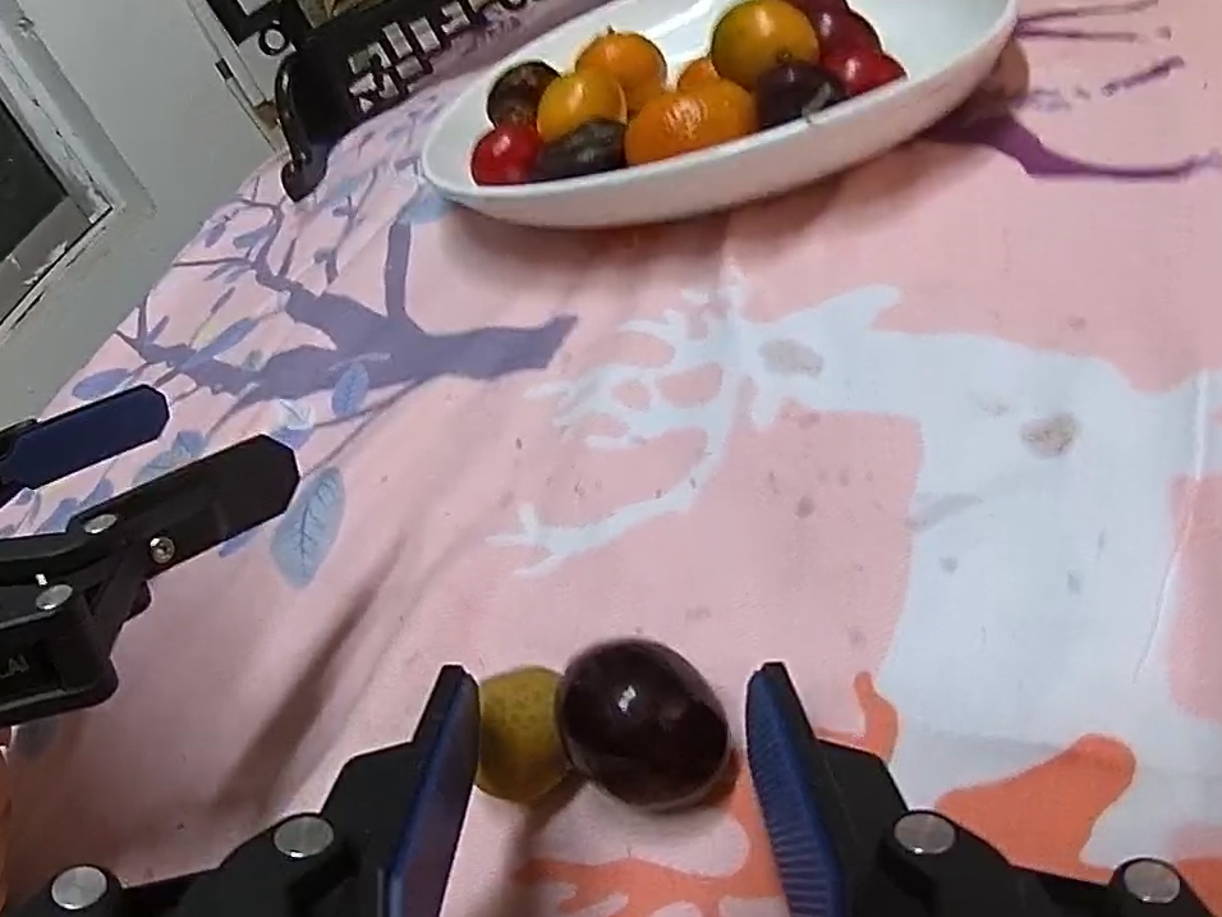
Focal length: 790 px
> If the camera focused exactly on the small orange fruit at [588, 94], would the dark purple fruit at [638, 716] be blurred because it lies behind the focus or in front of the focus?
in front of the focus
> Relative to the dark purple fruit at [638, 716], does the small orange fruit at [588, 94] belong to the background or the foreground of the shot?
the background
